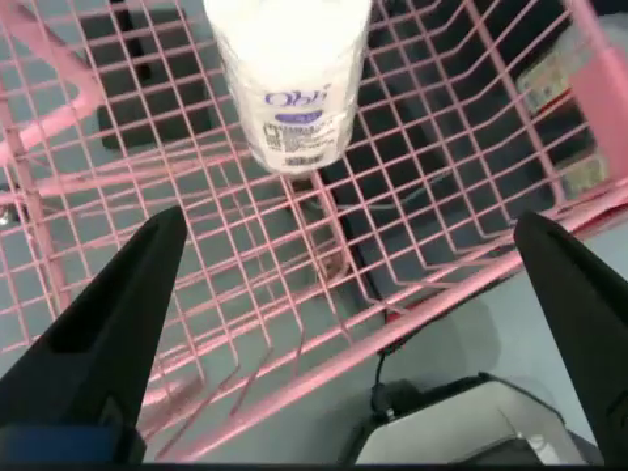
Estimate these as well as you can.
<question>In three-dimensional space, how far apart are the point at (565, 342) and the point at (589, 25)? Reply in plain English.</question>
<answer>In the real scene, the point at (565, 342) and the point at (589, 25) are separated by 22.0cm, point to point.</answer>
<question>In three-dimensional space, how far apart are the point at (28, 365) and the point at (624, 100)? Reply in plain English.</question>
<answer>In the real scene, the point at (28, 365) and the point at (624, 100) are separated by 28.6cm, point to point.</answer>
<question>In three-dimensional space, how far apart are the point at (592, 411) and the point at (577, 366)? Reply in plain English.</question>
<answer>In the real scene, the point at (592, 411) and the point at (577, 366) are separated by 0.9cm, point to point.</answer>
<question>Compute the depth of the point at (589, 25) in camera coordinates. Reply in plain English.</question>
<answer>The estimated depth of the point at (589, 25) from the camera is 23.6cm.</answer>
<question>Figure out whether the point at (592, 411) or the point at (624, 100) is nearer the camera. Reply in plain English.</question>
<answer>Between the point at (624, 100) and the point at (592, 411), the lens is nearest to the point at (592, 411).</answer>
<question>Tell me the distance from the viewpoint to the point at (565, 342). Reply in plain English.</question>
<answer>The z-distance from the camera to the point at (565, 342) is 9.7cm.</answer>
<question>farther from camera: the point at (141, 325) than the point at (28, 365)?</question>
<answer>Yes.</answer>
